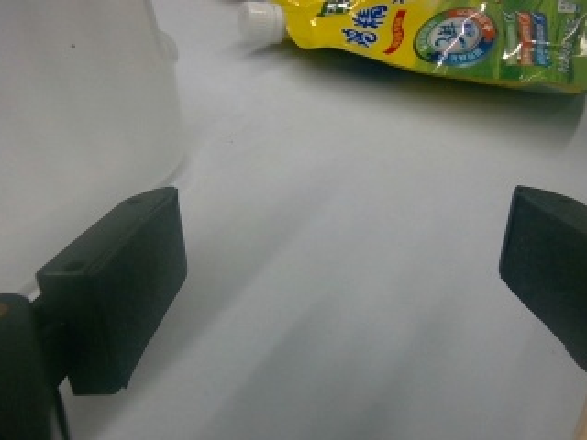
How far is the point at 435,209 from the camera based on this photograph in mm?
171

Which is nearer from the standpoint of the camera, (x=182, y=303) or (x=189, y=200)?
(x=182, y=303)

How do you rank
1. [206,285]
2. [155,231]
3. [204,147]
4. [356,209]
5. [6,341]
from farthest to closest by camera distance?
[204,147], [356,209], [206,285], [155,231], [6,341]

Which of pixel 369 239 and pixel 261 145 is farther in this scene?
pixel 261 145

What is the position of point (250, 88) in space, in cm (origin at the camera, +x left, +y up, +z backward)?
(2.4, 7.3, -22.3)

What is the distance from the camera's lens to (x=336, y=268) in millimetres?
152

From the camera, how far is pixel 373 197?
17.5 cm

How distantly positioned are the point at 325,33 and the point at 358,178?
0.353 ft

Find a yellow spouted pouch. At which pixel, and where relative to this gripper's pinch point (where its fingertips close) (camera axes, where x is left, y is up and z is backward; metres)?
(452,43), offset (-0.075, 0.092, -0.104)

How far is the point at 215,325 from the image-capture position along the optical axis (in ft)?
0.449

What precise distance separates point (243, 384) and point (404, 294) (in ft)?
0.213

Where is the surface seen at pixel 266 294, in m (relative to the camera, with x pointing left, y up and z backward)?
(0.009, -0.027, -0.145)

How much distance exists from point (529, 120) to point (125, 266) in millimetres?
223

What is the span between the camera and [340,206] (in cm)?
17.2

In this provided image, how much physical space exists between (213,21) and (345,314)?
0.225 metres

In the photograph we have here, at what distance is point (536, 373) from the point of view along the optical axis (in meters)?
0.127

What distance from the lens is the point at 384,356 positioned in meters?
0.131

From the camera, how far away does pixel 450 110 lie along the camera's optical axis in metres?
0.216
